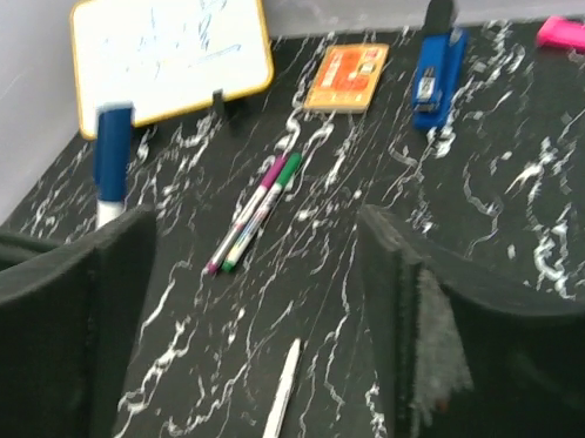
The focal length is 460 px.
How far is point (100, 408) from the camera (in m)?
0.097
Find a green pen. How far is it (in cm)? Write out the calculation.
Position in the image: (253, 227)
Endpoints: (224, 270), (299, 154)
Span in the image = √((299 - 224)² + (270 - 154)²) = 138 px
Real span ≈ 14.4 cm
Distance from the camera = focal length × real span / span in the image = 460 × 14.4 / 138 = 48.0 cm
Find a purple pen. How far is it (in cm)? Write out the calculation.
Position in the image: (266, 183)
Endpoints: (209, 272), (283, 155)
Span in the image = √((283 - 209)² + (272 - 155)²) = 138 px
Real span ≈ 14.5 cm
Distance from the camera = focal length × real span / span in the image = 460 × 14.5 / 138 = 48.3 cm
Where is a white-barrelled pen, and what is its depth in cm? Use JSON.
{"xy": [282, 397], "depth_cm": 34.0}
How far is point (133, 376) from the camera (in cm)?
40.6
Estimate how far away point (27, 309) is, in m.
0.068
